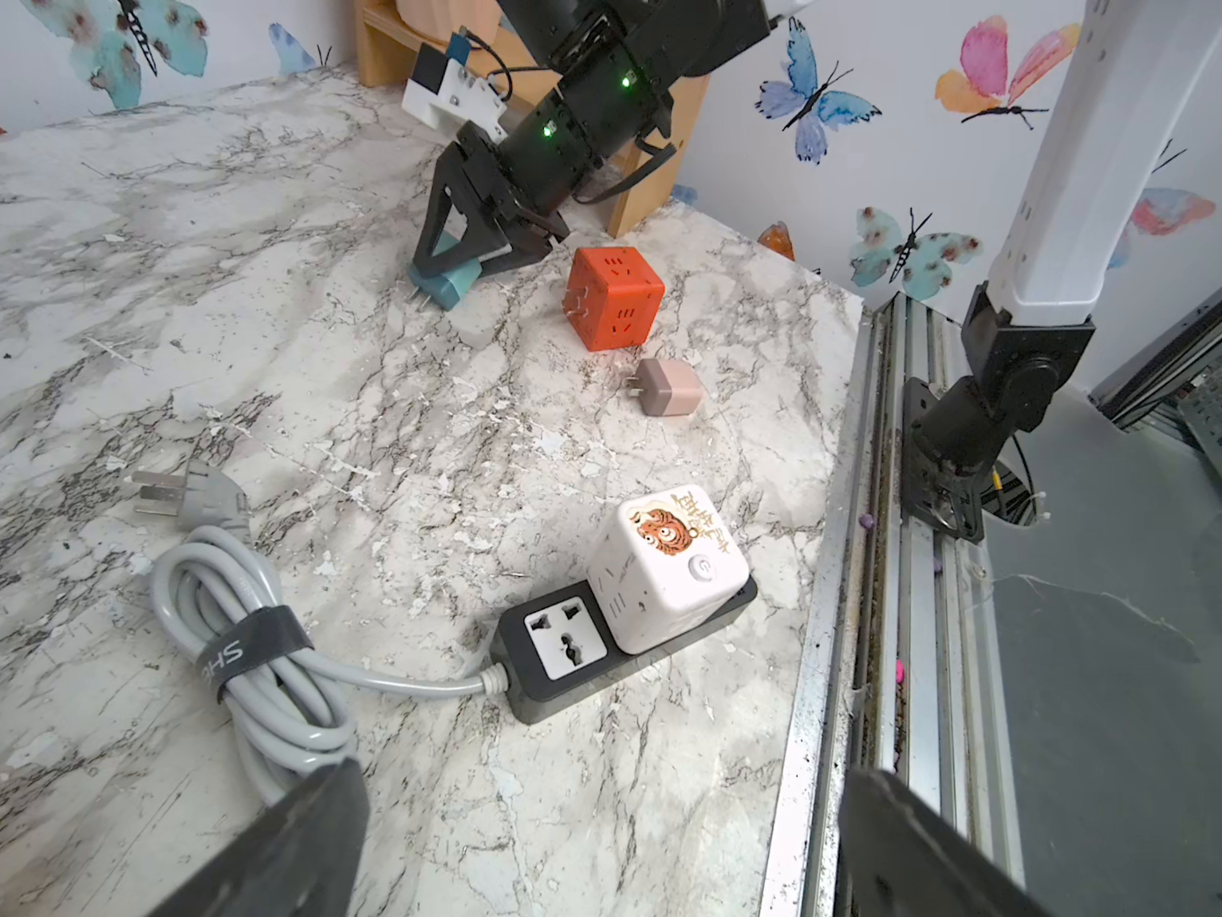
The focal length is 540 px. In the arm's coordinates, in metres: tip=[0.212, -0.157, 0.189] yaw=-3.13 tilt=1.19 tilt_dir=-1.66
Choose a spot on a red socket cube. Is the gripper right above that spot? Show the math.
Red socket cube: at (614, 298)
Spot straight below the gripper: (501, 903)
Error right in the picture ≈ 0.041 m
Error up in the picture ≈ 0.363 m
Picture right, in the arm's axes = (cos(yaw), sin(yaw)) = (cos(-3.13), sin(-3.13)) = (-1.000, -0.012)
Picture up, in the arm's axes = (-sin(yaw), cos(yaw)) = (0.012, -1.000)
Move = error right × picture right + error up × picture up = 0.041 × (-1.000, -0.012) + 0.363 × (0.012, -1.000) = (-0.037, -0.363) m
New position = tip + move = (0.212, -0.157) + (-0.037, -0.363) = (0.175, -0.520) m
Length of the move = √((-0.037)² + (-0.363)²) = 0.365 m
Lined up (within 0.02 m)? 0.365 ≥ 0.02, so no
